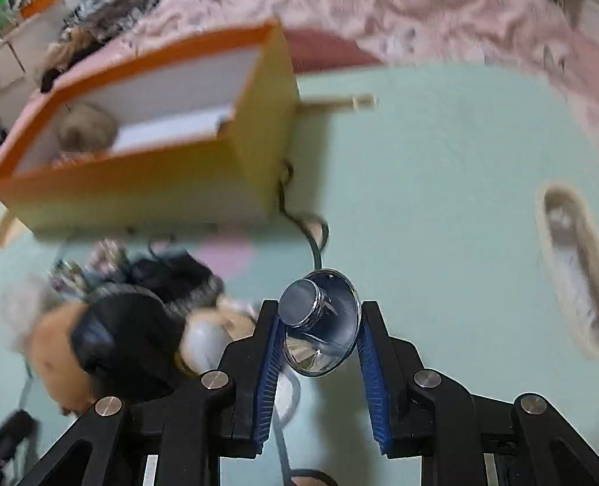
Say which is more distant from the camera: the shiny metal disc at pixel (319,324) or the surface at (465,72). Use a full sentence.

Between the surface at (465,72) and the shiny metal disc at pixel (319,324), the one that lies farther from the camera is the surface at (465,72).

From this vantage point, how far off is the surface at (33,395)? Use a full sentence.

By my estimate, the surface at (33,395) is 6.7 inches from the camera.

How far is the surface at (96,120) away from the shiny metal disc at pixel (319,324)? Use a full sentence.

The distance separating the surface at (96,120) and the shiny metal disc at pixel (319,324) is roughly 11.4 inches.

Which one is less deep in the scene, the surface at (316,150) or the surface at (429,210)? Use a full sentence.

Of the surface at (316,150) and the surface at (429,210), nearest the camera position is the surface at (429,210).

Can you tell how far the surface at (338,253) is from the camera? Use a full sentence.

The distance from the camera to the surface at (338,253) is 7.3 inches.

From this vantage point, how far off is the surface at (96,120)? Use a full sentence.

By my estimate, the surface at (96,120) is 10.8 inches from the camera.

